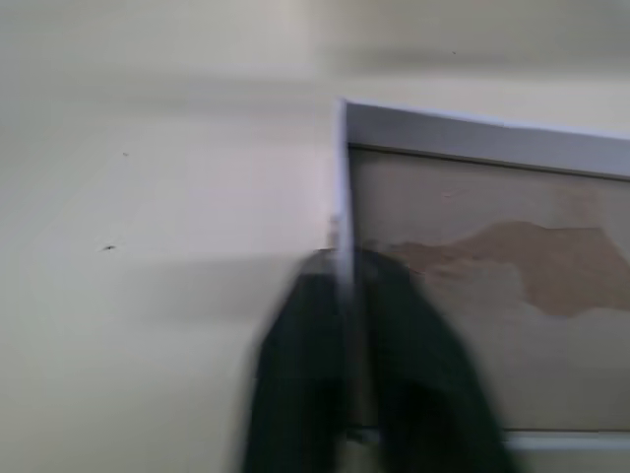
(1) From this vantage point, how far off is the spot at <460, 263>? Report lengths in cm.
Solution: 11 centimeters
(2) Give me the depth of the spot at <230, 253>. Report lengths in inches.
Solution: 5 inches
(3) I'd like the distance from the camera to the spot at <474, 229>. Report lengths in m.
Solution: 0.12 meters
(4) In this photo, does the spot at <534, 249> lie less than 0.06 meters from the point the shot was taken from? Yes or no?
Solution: no
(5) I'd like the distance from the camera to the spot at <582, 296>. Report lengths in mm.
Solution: 117 millimeters
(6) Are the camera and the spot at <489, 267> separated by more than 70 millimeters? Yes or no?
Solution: yes
